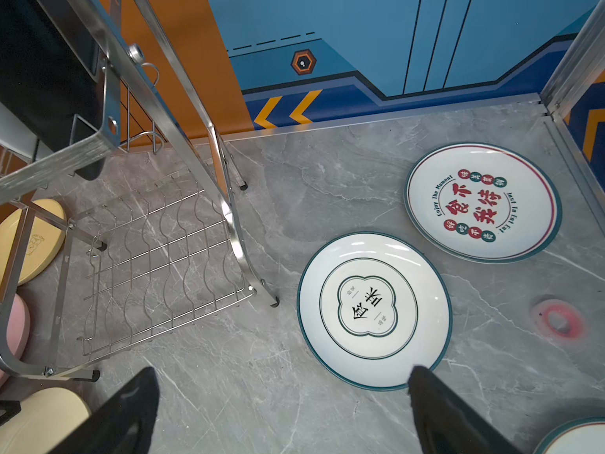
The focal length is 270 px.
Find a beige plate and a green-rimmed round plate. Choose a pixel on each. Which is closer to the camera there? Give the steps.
Beige plate: at (46, 237), depth ≈ 58.3 cm
Green-rimmed round plate: at (374, 310), depth ≈ 37.6 cm
Depths: 37.6 < 58.3
Answer: green-rimmed round plate
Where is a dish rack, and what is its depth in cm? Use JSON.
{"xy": [159, 259], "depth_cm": 49.7}
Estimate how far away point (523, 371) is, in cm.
31.3
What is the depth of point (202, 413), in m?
0.37
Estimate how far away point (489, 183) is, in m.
0.42
